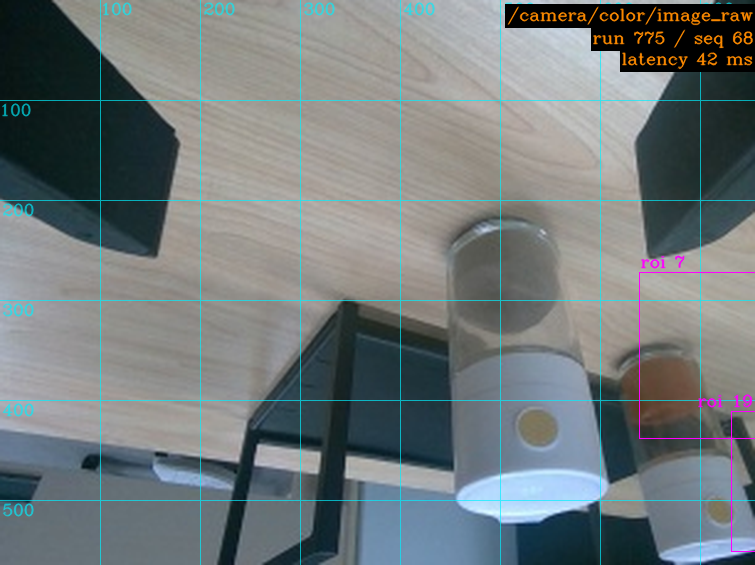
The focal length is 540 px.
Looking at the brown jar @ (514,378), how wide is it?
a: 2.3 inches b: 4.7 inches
a

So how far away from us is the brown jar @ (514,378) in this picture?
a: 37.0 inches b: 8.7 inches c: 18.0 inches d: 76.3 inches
b

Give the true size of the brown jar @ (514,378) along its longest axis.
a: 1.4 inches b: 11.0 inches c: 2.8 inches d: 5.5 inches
d

